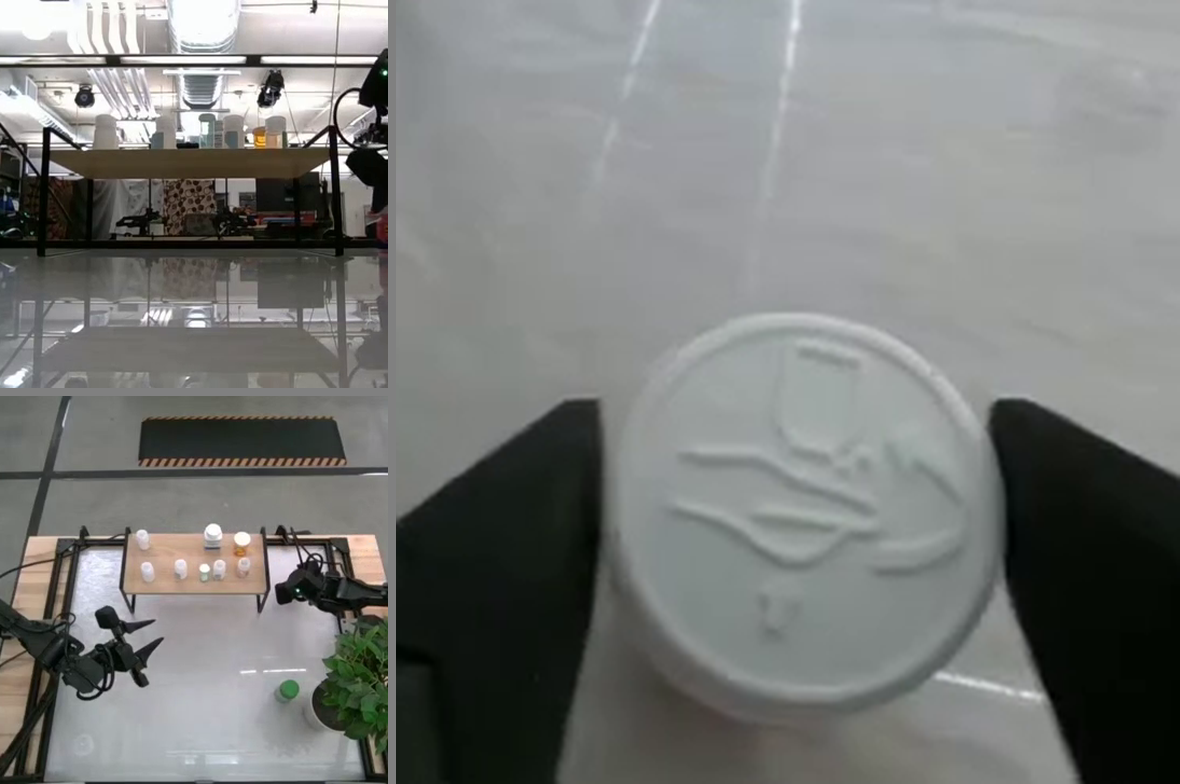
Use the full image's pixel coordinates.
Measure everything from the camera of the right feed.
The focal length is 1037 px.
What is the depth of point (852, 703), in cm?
8.9
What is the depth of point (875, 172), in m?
0.197
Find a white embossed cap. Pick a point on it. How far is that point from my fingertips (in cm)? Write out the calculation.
Where the fingertips would meet: at (823, 462), depth ≈ 10.9 cm
White embossed cap: at (805, 510), depth ≈ 9.5 cm
Ahead = object depth - fingertip depth = 9.5 - 10.9 = -1.4 cm
Right of the fingertips ≈ -0.3 cm
Down from the fingertips ≈ 0.2 cm
Distance = sqrt(ahead^2 + right^2 + down^2) = sqrt((-1.4)^2 + (-0.3)^2 + 0.2^2) = 1.4 cm
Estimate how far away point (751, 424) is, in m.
0.097
